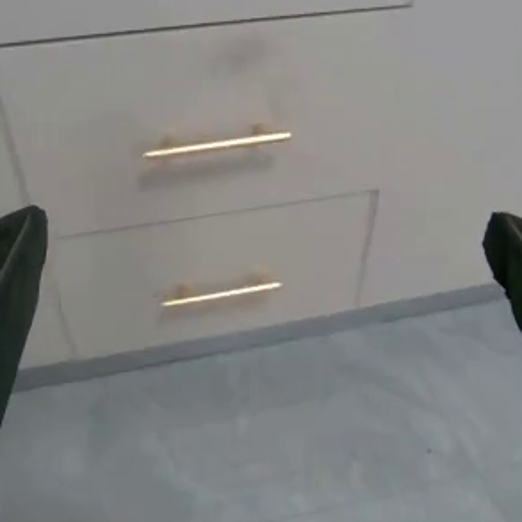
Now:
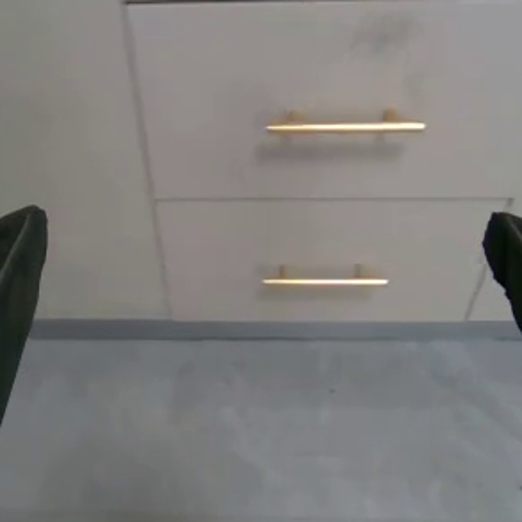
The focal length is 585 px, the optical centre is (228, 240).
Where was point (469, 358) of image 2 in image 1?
[364, 343]
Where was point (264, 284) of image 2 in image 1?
[164, 306]
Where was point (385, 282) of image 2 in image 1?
[278, 285]
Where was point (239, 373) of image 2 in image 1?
[153, 400]
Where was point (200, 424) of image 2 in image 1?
[122, 459]
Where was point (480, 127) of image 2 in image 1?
[338, 130]
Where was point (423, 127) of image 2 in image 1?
[289, 136]
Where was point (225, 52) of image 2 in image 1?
[93, 87]
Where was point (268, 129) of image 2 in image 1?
[146, 155]
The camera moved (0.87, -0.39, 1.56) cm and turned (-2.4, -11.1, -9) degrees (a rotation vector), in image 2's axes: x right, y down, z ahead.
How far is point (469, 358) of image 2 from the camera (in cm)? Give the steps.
Same point in image 1: (364, 343)
Lens distortion: small
Corrected for the turn = (364, 343) rotated by (2.4, 11.1, 9) degrees = (471, 354)
Parallax in y = 354 - 358 = -4 px, too small to triangulate
Depth ≈ 85.1 cm
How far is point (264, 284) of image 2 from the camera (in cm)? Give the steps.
Same point in image 1: (164, 306)
Lens distortion: small
Corrected for the turn = (164, 306) rotated by (2.4, 11.1, 9) degrees = (270, 279)
Parallax in x = 270 - 264 = 6 px, too small to triangulate
Depth ≈ 77.4 cm
